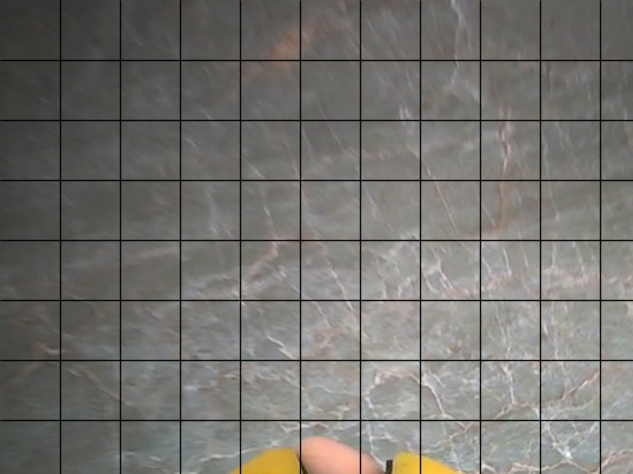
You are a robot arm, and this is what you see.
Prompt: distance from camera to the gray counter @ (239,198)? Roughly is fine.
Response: 23 centimetres

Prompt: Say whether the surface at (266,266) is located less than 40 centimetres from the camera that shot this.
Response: yes

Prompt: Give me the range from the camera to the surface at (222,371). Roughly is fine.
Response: 22 centimetres

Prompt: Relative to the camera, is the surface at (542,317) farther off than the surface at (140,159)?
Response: no

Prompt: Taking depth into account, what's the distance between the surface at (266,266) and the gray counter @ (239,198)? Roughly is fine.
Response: 3 centimetres

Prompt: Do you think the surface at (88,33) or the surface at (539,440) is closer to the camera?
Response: the surface at (539,440)

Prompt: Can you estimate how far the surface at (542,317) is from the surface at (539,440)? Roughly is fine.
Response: 4 centimetres

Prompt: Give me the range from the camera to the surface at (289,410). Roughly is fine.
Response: 21 centimetres

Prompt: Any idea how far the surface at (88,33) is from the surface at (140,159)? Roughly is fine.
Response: 6 centimetres

